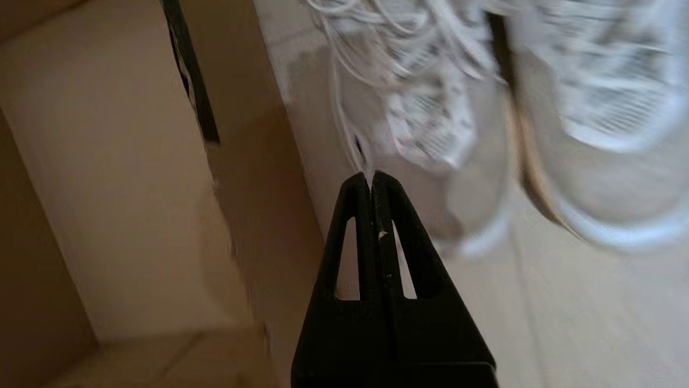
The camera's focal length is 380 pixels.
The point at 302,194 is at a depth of 30 cm.
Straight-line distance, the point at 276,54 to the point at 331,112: 6 cm.
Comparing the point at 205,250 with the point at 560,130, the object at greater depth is the point at 205,250.
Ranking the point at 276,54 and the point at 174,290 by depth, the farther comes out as the point at 174,290.
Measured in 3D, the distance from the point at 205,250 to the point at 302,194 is 14 cm.
